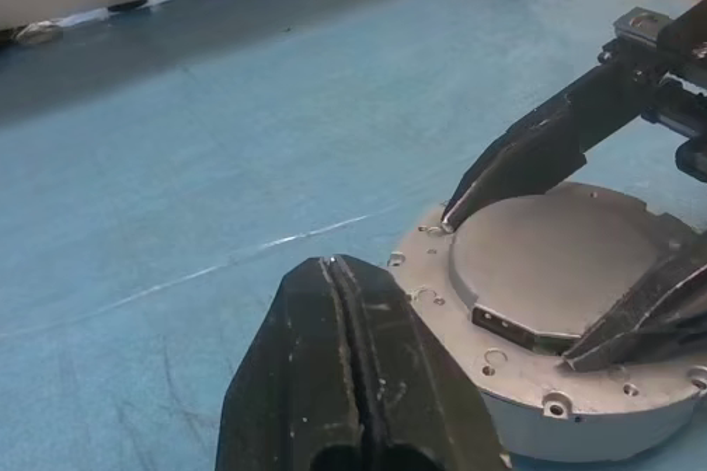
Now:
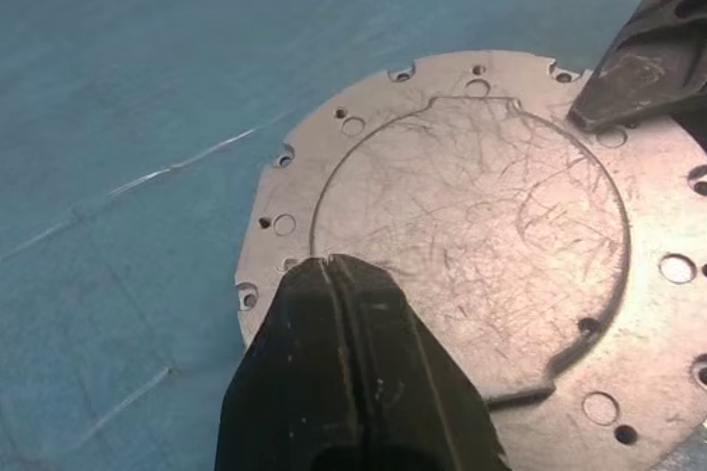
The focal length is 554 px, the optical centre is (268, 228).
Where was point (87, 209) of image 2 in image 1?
[241, 256]
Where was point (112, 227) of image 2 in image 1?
[259, 270]
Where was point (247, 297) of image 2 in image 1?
hidden
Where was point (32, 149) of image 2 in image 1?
[200, 212]
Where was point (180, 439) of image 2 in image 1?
hidden
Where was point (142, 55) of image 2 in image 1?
[286, 156]
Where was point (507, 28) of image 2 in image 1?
hidden
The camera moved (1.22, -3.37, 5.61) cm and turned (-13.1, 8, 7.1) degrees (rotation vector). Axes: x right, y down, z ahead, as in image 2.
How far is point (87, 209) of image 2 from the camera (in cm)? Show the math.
In image 1: (241, 256)
Lens distortion: small
Without the rotation = (241, 256) rotated by (13.1, -8, -7.1) degrees = (157, 136)
Parallax in y = 136 - 209 = -73 px
Pixels from centre = 136 - 228 = -92 px
Depth = (focal length × move down - pixels from centre × move ahead) / parallax = (554 × (-3.37) - (-92) × 5.61) / (-73) = (-1866.98 - (-516.12)) / (-73) = -1350.86 / (-73) = 18.5 cm
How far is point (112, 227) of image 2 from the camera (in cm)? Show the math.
In image 1: (259, 270)
Lens distortion: small
Without the rotation = (259, 270) rotated by (13.1, -8, -7.1) degrees = (178, 148)
Parallax in y = 148 - 227 = -79 px
Pixels from centre = 148 - 228 = -80 px
Depth = (focal length × move down - pixels from centre × move ahead) / parallax = (554 × (-3.37) - (-80) × 5.61) / (-79) = (-1866.98 - (-448.8)) / (-79) = -1418.18 / (-79) = 18.0 cm
